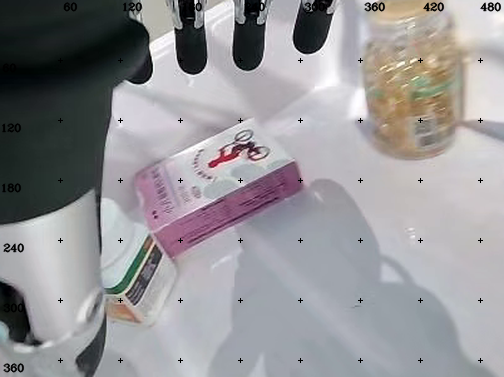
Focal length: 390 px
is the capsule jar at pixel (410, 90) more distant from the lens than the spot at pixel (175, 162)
No

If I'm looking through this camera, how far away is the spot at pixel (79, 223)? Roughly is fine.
Approximately 6 centimeters

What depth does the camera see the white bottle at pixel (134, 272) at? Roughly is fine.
Approximately 21 centimeters

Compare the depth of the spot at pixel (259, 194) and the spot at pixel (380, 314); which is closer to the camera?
The spot at pixel (380, 314)

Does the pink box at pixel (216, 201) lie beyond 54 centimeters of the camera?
No

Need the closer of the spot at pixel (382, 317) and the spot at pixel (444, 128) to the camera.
The spot at pixel (382, 317)

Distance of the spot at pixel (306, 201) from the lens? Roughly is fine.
Approximately 23 centimeters

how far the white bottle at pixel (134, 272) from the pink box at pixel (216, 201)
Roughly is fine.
Approximately 6 centimeters

